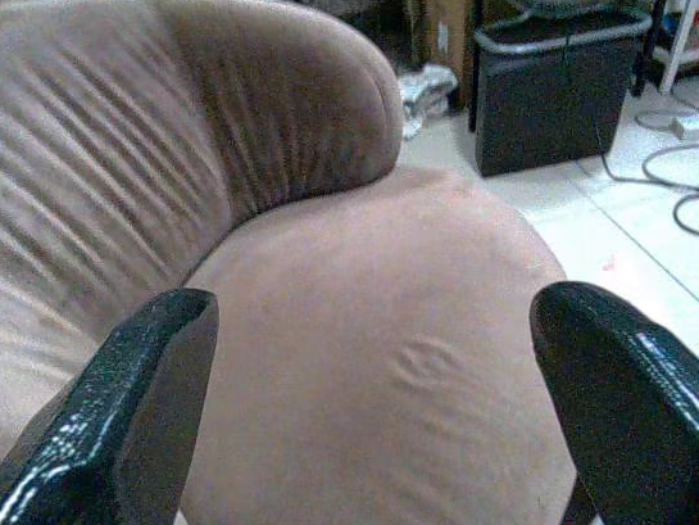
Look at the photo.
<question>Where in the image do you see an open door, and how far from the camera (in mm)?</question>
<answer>I don't see any open door in this image.</answer>
<question>Can the camera see the seat right now? Reply YES or NO.</question>
<answer>YES</answer>
